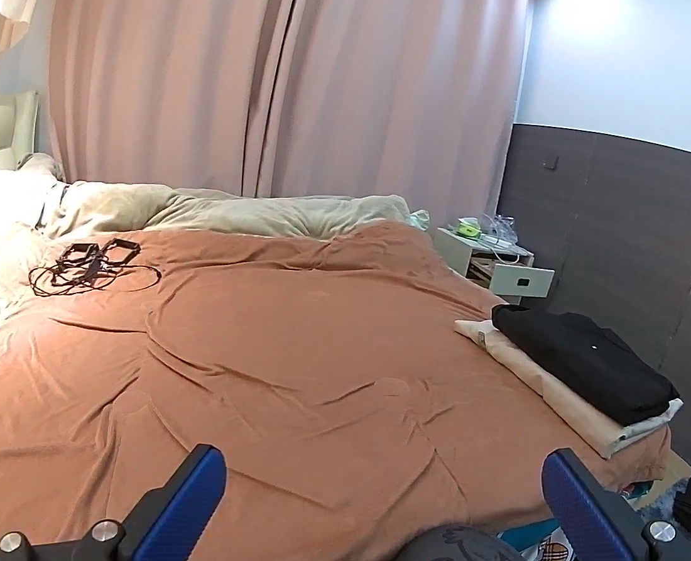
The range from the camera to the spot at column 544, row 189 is 183.7 cm.
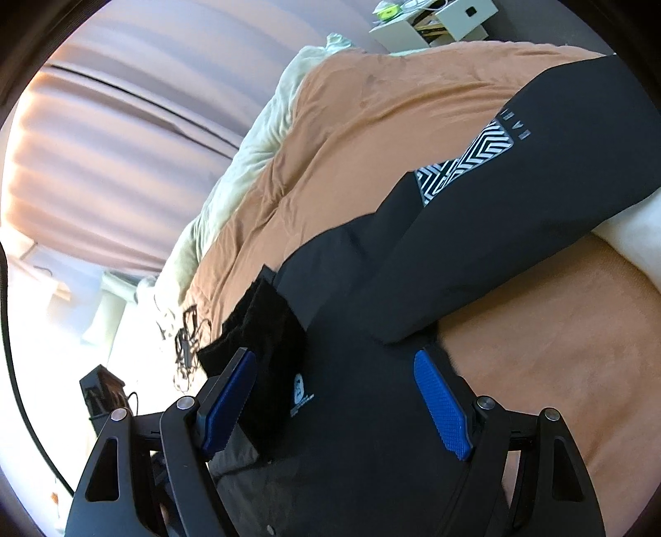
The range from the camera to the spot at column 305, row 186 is 47.3 cm.
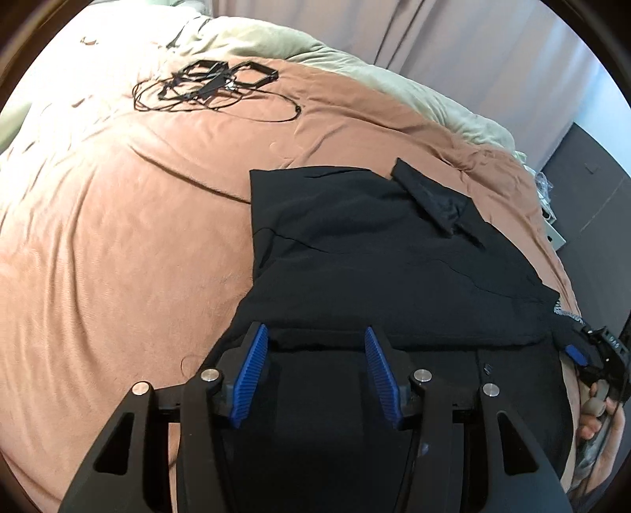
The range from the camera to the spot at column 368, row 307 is 16.5 cm.
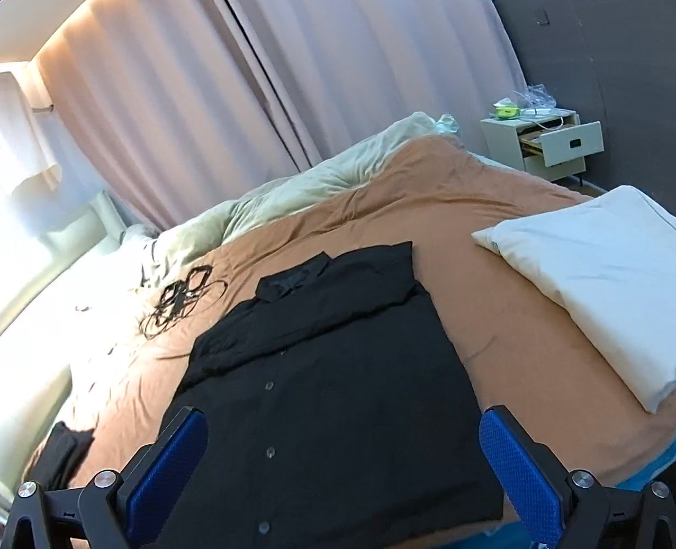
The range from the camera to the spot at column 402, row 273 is 54.5 cm.
